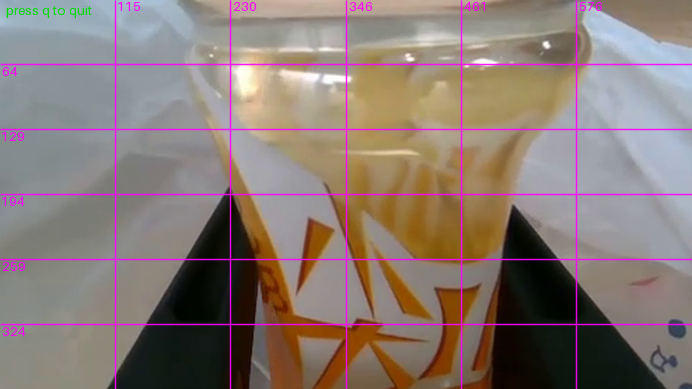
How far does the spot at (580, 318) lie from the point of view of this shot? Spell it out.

eight centimetres

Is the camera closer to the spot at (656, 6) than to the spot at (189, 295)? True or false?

false

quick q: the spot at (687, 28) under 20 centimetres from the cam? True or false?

false

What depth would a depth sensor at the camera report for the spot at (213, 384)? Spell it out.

seven centimetres

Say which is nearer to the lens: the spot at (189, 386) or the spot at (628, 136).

the spot at (189, 386)

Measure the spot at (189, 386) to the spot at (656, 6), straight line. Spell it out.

thirty-six centimetres

